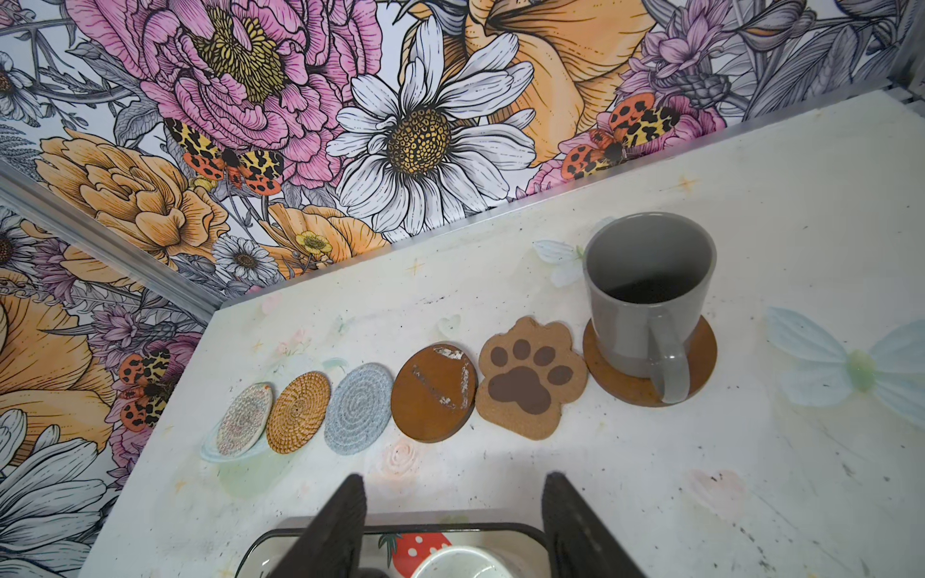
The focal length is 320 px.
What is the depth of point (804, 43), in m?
0.37
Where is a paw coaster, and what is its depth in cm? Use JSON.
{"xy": [530, 378], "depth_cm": 34.1}
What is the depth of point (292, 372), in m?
0.52
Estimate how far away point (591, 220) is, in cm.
42.7
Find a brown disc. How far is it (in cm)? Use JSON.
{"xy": [704, 350], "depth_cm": 28.6}
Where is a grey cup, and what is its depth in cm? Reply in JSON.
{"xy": [646, 309], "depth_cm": 20.8}
